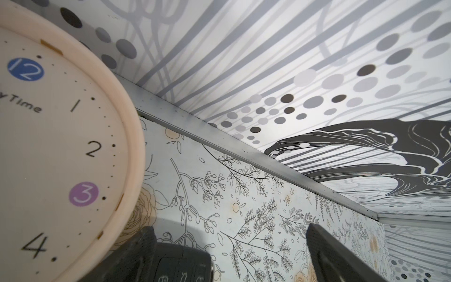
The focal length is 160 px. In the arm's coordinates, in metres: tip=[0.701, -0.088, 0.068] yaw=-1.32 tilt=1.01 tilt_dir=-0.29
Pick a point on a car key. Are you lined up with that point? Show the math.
Car key: at (181, 264)
Where the gripper would land if it went straight down: (188, 223)
Error right in the image ≈ -0.012 m
Error up in the image ≈ -0.021 m
Image right, in the arm's axes = (cos(yaw), sin(yaw)) = (cos(-1.32), sin(-1.32)) = (0.248, -0.969)
Image up, in the arm's axes = (-sin(yaw), cos(yaw)) = (0.969, 0.248)
Move = error right × image right + error up × image up = -0.012 × (0.248, -0.969) + (-0.021) × (0.969, 0.248) = (-0.023, 0.006) m
Goal = tip + move = (0.701, -0.088) + (-0.023, 0.006) = (0.678, -0.082) m
Distance to move = √((-0.023)² + 0.006²) = 0.024 m
Lined up (within 0.02 m)? 0.024 ≥ 0.02, so no
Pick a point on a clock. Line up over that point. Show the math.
Clock: at (61, 146)
Where the gripper would land if it went straight down: (188, 223)
Error right in the image ≈ -0.084 m
Error up in the image ≈ 0.040 m
Image right, in the arm's axes = (cos(yaw), sin(yaw)) = (cos(-1.32), sin(-1.32)) = (0.248, -0.969)
Image up, in the arm's axes = (-sin(yaw), cos(yaw)) = (0.969, 0.248)
Move = error right × image right + error up × image up = -0.084 × (0.248, -0.969) + 0.040 × (0.969, 0.248) = (0.018, 0.091) m
Goal = tip + move = (0.701, -0.088) + (0.018, 0.091) = (0.719, 0.003) m
Distance to move = √(0.018² + 0.091²) = 0.093 m
Lined up before the move (within 0.02 m)? 0.093 ≥ 0.02, so no
